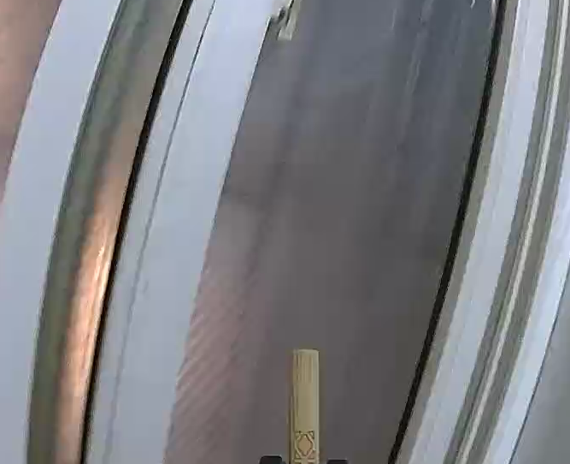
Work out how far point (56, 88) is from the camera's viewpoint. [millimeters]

304 mm

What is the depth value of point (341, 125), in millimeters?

455 mm

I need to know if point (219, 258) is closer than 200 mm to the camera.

no

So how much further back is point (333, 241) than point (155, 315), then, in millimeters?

112 mm

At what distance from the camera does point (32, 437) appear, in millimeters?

341 mm

